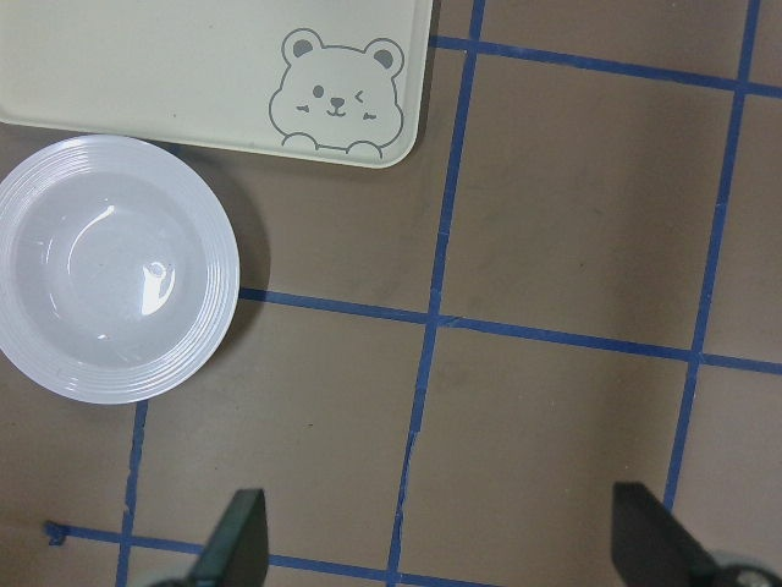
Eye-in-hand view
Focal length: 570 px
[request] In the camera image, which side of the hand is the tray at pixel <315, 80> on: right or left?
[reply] left
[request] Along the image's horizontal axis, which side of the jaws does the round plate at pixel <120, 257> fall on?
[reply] left
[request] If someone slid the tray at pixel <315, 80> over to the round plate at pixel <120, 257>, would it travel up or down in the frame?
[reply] down
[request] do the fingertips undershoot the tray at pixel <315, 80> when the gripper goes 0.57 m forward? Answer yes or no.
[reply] no
